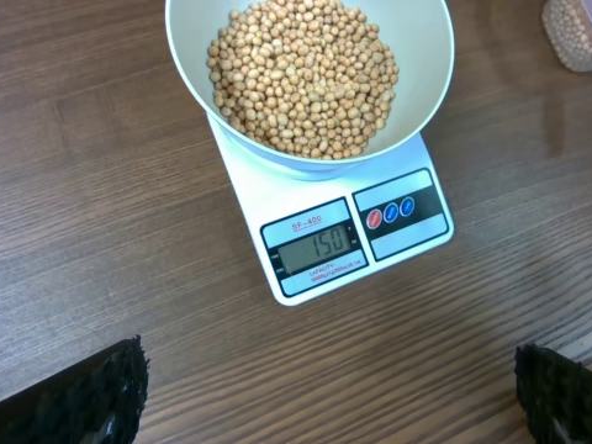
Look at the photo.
end effector tip to the scale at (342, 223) distance: 20.8 cm
wrist cam up-down from the gripper's centerline to the white bowl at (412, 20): 7.7 cm up
jaw tip to the display distance: 20.2 cm
the white bowl sideways correction: 4.9 cm to the right
remaining stroke from the jaw tips to the white bowl: 23.8 cm
